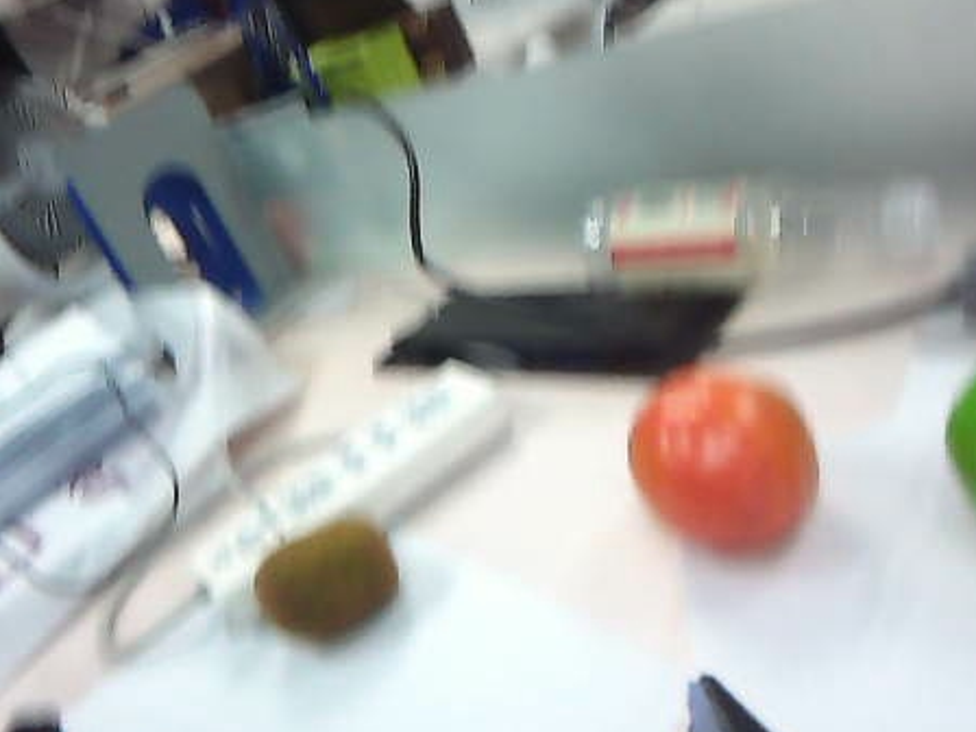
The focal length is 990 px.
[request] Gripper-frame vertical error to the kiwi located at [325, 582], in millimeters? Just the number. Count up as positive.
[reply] -281
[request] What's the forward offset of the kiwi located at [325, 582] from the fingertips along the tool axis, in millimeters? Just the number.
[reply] 271
